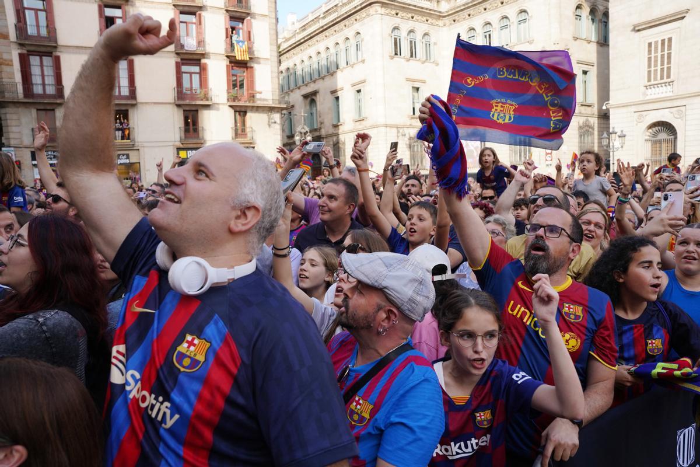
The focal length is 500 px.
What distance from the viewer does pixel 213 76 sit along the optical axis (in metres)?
29.3

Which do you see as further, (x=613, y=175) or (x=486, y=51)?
(x=613, y=175)

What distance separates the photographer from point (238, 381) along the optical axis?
4.48 ft

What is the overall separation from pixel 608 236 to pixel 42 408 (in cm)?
522

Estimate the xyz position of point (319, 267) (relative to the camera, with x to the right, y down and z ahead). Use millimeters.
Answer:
(-225, 251, 3742)

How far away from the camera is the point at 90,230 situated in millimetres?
1847

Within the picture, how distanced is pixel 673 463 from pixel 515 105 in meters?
3.14

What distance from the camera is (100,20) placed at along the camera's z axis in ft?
88.8

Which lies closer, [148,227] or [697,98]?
[148,227]

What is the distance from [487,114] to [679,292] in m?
2.17

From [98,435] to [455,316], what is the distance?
5.43 feet

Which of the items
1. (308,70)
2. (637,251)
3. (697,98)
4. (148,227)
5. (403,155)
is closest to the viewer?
(148,227)

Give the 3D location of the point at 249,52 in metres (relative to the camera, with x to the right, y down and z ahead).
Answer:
(-5.99, -10.85, 29.89)

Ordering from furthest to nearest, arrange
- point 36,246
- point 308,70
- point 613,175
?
point 308,70
point 613,175
point 36,246

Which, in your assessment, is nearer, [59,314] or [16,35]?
[59,314]

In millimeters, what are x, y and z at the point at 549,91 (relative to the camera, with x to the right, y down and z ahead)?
(1892, -1340, 4727)

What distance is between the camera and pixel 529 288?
2.92 m

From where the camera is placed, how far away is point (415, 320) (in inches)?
86.9

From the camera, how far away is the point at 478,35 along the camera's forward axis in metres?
32.4

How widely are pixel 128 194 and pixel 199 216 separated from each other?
60 centimetres

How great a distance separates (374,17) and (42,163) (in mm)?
30159

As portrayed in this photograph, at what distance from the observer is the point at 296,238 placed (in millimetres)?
5504

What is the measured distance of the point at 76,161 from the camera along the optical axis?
5.95ft
